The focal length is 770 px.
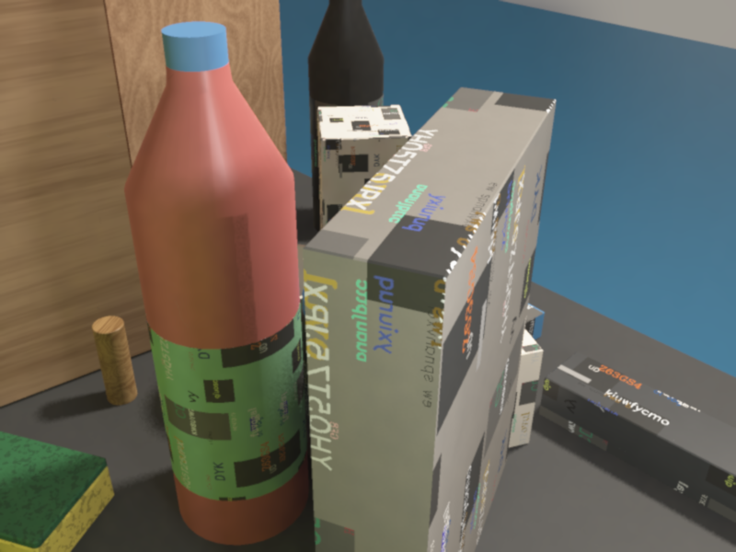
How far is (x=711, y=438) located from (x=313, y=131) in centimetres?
47.2

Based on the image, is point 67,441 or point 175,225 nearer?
point 175,225

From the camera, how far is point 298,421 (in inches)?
18.75

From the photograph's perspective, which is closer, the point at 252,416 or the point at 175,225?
the point at 175,225

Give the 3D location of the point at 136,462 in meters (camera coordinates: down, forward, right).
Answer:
(0.133, 0.553, -0.165)

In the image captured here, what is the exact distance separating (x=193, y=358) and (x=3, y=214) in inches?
8.61

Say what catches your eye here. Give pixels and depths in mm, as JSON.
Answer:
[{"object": "box", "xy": [424, 328], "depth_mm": 274}, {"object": "cylinder", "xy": [114, 360], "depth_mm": 582}, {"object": "bottle", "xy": [221, 296], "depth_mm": 395}]

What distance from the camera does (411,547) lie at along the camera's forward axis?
13.18 inches

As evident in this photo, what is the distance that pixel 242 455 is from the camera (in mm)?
453

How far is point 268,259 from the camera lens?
0.398 metres

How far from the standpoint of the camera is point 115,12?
536mm

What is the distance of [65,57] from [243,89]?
7.69 inches

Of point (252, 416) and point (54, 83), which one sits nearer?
point (252, 416)

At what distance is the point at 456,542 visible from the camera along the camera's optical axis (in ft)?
1.338

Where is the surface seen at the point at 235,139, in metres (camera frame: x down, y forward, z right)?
(-0.066, 0.375, -0.064)

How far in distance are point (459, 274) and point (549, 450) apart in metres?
0.330

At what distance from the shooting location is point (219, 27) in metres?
0.371

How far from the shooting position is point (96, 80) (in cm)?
53.7
